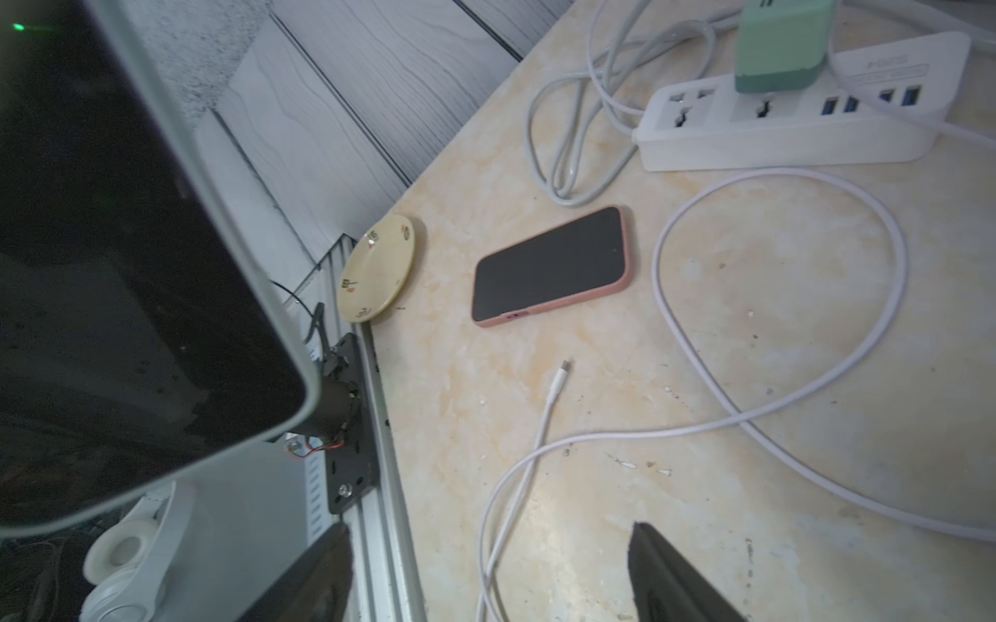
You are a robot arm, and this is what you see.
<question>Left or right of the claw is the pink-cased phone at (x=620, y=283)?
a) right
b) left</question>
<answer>a)</answer>
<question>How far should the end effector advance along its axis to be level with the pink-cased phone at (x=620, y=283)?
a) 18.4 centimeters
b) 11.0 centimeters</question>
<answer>a)</answer>
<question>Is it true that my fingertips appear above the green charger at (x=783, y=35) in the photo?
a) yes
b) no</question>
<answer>b)</answer>
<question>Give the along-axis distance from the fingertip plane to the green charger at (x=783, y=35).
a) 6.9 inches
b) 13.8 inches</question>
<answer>a)</answer>
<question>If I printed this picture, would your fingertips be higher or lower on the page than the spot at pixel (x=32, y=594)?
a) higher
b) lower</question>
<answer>a)</answer>
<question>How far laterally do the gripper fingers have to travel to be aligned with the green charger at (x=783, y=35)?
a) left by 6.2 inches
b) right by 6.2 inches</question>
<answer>b)</answer>
